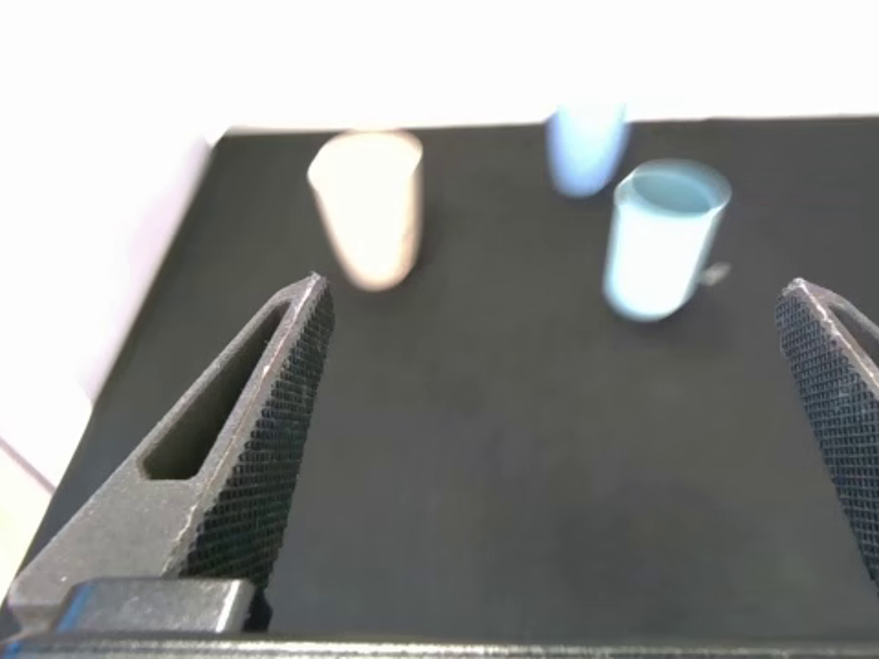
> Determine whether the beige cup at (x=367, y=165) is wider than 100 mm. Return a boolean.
False
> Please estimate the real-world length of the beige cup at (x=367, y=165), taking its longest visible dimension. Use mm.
Approx. 125 mm
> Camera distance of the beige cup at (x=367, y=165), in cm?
Approx. 47.1 cm
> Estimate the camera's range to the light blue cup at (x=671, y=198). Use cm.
Approx. 45.7 cm
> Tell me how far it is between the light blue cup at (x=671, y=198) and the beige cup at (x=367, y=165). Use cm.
Approx. 24.0 cm
